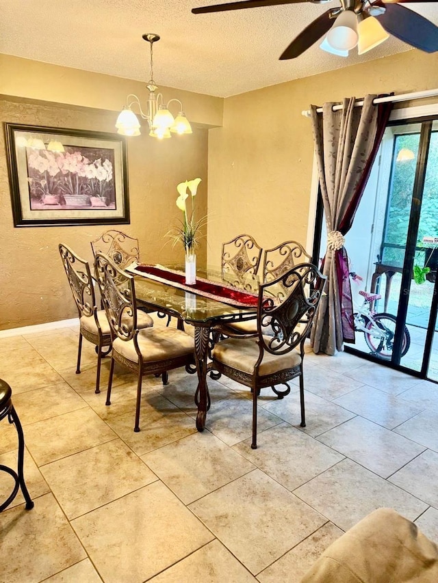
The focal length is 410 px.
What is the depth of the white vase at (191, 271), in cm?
314.5
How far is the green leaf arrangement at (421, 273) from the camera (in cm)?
337.5
